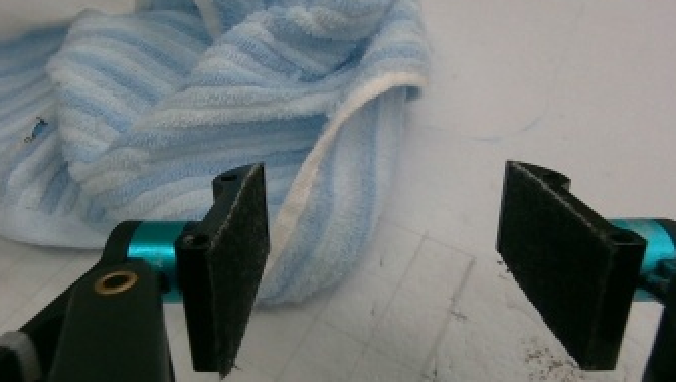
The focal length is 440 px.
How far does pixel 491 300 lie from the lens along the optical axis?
0.151 meters

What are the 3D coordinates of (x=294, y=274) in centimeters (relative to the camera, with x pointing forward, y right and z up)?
(14.9, -1.5, -2.8)

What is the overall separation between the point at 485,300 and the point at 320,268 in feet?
0.190

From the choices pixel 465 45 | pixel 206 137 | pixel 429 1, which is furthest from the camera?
pixel 429 1

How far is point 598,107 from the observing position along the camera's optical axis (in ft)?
0.695

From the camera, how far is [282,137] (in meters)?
0.177

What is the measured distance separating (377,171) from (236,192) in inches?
3.05

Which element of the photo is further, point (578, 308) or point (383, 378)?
point (383, 378)

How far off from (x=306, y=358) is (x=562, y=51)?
0.216 m

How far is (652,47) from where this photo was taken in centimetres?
24.1

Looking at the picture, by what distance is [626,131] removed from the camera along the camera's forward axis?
0.200 m

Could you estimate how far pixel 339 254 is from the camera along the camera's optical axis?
0.150m

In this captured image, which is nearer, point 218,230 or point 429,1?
point 218,230

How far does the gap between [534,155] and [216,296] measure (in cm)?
16.6

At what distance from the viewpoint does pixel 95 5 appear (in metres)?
0.315

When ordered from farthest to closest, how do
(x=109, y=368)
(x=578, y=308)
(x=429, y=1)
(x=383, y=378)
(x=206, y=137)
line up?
(x=429, y=1) → (x=206, y=137) → (x=383, y=378) → (x=578, y=308) → (x=109, y=368)

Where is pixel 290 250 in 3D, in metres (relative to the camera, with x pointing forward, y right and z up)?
(0.147, -0.016, -0.020)

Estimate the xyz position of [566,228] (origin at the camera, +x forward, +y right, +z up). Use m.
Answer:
(0.078, 0.041, -0.007)

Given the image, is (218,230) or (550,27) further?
(550,27)

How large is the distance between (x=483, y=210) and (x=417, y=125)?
56mm

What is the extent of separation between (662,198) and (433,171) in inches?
3.61

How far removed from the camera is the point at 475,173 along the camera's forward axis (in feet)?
0.619

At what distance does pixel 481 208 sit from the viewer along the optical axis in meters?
0.177
